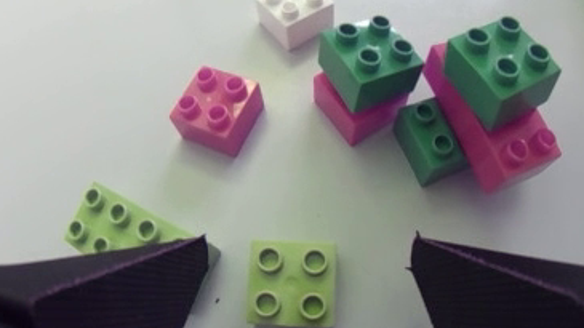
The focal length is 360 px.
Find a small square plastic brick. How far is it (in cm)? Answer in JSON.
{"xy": [295, 284], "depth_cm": 12.0}
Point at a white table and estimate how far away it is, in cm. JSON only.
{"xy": [5, 52], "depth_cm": 21.4}
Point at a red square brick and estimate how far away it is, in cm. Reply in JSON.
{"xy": [216, 108], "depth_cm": 15.2}
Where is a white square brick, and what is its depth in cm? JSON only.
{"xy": [293, 10], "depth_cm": 17.5}
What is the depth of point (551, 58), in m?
0.103
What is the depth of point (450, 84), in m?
0.134
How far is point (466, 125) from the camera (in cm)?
13.0
